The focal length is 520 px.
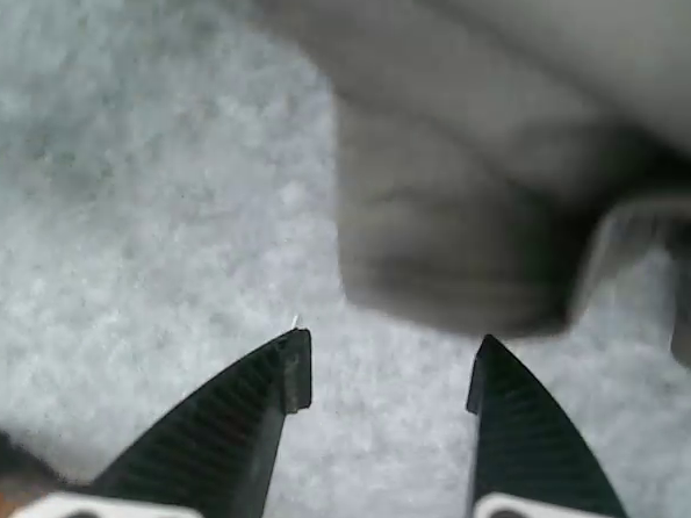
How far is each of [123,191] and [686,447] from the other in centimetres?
21.3

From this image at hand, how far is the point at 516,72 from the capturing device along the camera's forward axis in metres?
0.12

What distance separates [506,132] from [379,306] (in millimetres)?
66

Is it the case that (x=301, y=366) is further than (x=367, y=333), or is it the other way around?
(x=367, y=333)

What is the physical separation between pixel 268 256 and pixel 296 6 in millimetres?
71

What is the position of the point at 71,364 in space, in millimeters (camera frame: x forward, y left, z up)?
(197, 102, -39)

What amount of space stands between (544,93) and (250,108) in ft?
0.24

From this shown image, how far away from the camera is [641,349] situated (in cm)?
16.8

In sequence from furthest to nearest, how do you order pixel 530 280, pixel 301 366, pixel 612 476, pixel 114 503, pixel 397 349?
1. pixel 612 476
2. pixel 397 349
3. pixel 530 280
4. pixel 301 366
5. pixel 114 503

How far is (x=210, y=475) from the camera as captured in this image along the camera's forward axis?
0.277ft

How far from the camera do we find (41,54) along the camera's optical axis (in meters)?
0.13

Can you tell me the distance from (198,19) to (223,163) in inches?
1.42

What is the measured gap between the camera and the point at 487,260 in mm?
154

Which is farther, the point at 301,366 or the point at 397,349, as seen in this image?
the point at 397,349

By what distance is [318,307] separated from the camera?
0.17 m

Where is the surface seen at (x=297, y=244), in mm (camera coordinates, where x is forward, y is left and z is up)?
(157, 14, 4)

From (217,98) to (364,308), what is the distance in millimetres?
77

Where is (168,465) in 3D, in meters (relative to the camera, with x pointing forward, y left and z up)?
(0.086, 0.029, -0.034)

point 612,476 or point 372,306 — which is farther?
point 612,476

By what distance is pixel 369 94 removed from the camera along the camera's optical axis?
5.10 inches

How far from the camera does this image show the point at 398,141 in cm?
13.6

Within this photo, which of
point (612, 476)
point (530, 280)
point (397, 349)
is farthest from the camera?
point (612, 476)

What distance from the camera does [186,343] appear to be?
0.607 ft
